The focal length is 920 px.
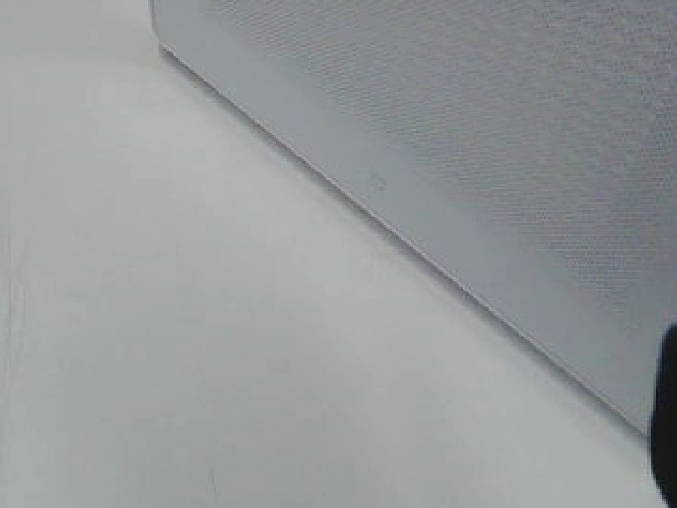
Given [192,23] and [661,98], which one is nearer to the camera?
[661,98]

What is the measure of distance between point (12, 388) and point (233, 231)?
0.420ft

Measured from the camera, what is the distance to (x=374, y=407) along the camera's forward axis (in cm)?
41.2

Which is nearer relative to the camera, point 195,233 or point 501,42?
point 501,42

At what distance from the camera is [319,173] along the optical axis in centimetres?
48.8

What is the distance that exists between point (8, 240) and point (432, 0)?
0.241m

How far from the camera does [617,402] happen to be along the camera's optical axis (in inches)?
16.25

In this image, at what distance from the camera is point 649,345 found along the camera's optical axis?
14.54 inches

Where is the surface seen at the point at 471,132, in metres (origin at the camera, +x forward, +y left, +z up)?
(0.374, -0.054, 0.049)

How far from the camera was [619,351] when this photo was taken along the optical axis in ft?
1.267

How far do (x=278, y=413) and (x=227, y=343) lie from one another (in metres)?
0.042

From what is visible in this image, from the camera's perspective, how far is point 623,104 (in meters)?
0.309

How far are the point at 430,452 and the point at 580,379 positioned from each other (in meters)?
0.077

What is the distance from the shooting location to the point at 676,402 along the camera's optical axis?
0.119m

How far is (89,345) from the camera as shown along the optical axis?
419mm

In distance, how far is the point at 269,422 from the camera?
0.404m

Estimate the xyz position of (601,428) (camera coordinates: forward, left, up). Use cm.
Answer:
(41.5, -11.3, -7.4)

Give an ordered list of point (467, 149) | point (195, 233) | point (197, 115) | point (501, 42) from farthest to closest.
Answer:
point (197, 115)
point (195, 233)
point (467, 149)
point (501, 42)

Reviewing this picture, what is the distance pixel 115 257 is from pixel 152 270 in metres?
0.020

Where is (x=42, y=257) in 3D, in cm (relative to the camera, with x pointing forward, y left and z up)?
(44.6, 14.4, -0.2)

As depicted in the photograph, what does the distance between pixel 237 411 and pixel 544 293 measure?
0.464 feet

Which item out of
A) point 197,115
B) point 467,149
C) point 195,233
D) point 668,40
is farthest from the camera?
point 197,115

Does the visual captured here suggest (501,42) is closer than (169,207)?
Yes
